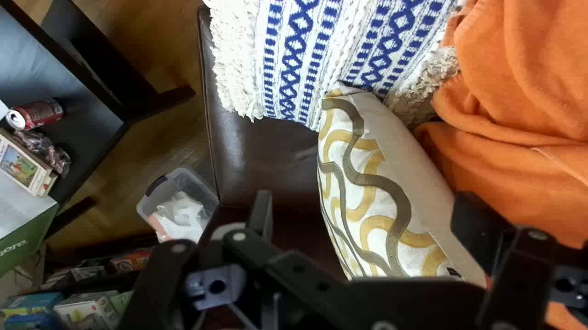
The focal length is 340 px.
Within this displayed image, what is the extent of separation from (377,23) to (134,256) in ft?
5.43

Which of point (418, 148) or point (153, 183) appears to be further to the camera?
point (153, 183)

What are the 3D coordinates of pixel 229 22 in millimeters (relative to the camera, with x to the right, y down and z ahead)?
(-113, -245, 574)

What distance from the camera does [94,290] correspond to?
1576 millimetres

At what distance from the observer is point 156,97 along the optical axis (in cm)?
114.0

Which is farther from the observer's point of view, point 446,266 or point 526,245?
point 446,266

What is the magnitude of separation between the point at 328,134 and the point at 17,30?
0.85 metres

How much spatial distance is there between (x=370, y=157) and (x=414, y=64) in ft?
0.58

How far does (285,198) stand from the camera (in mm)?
1009

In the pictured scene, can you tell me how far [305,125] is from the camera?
79.3 centimetres

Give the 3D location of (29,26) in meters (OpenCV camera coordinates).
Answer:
(-0.690, -0.363, 0.875)

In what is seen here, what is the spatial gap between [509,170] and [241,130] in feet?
2.01

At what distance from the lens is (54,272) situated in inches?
72.94

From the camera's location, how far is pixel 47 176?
1025 mm

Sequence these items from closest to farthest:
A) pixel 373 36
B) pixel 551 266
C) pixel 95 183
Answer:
pixel 551 266 < pixel 373 36 < pixel 95 183

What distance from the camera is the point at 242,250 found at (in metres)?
0.11

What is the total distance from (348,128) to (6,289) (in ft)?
6.91

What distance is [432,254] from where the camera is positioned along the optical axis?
45.4 centimetres

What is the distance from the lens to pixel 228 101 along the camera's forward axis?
0.78 m

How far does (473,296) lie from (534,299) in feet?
0.05

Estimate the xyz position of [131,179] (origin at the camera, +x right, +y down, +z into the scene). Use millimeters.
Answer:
(-807, 64, 1652)

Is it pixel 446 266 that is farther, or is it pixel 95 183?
pixel 95 183

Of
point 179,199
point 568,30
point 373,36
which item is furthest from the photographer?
point 179,199
